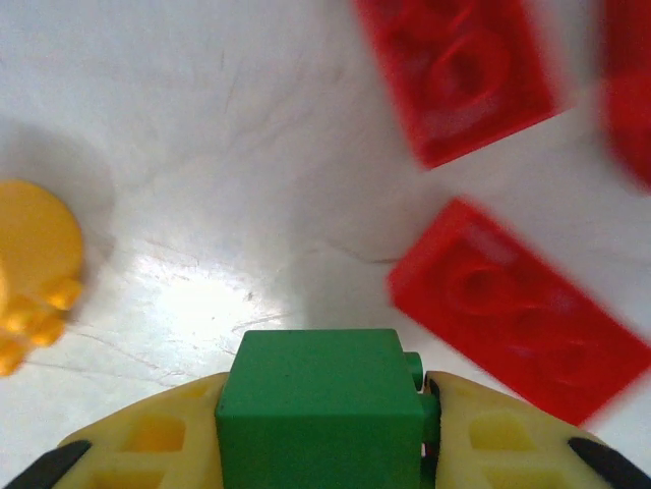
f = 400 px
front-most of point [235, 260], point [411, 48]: point [411, 48]
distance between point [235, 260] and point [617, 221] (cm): 11.2
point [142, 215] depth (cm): 12.2
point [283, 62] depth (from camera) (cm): 10.7
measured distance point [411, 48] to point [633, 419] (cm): 13.6
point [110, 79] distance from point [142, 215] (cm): 3.9
